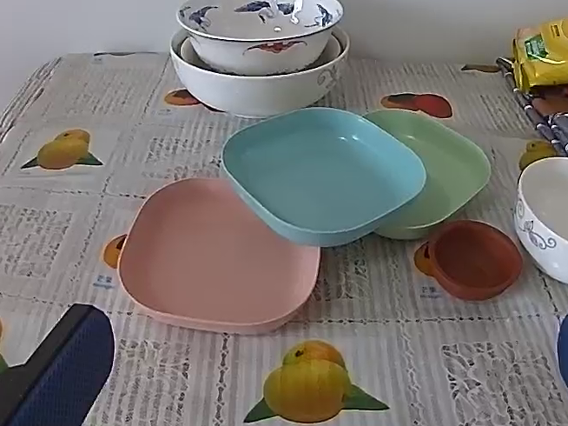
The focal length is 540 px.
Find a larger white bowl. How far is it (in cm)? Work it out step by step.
Pixel: (260, 86)
Opposite edges: (176, 75), (338, 74)
Span in the image = sqrt((338 - 176)^2 + (75 - 74)^2) = 162 px
Actual span ≈ 16.3 cm
Distance = focal length * actual span / span in the image = 540 * 16.3 / 162 = 54.3 cm
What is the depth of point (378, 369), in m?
0.33
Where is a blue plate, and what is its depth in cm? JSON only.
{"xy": [322, 173], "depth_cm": 43.8}
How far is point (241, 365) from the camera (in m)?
0.33
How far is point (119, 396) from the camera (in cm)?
29.3
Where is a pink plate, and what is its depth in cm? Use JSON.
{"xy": [221, 256], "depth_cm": 38.9}
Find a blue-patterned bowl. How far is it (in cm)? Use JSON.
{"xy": [260, 23], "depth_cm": 63.2}
